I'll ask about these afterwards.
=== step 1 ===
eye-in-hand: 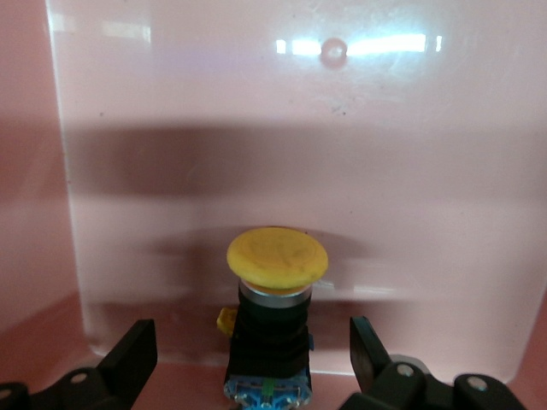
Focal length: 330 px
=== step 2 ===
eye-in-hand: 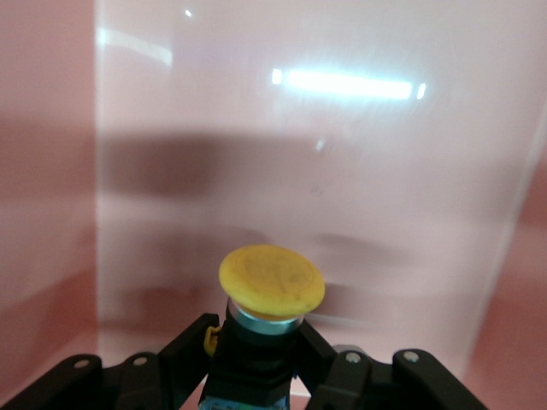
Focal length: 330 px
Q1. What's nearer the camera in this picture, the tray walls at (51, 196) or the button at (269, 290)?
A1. Pretty sure it's the button.

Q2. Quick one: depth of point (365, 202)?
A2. That's 0.171 metres.

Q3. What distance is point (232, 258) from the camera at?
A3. 0.130 metres, roughly.

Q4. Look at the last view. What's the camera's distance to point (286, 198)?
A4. I'd say 0.171 metres.

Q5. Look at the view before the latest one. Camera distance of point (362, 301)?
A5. Somewhere near 0.155 metres.

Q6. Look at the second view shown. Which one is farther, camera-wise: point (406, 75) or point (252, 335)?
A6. Point (406, 75), I'd say.

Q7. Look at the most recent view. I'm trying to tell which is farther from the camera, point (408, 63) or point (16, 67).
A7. My answer is point (408, 63).

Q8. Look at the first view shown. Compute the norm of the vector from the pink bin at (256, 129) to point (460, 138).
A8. ~0.082 metres

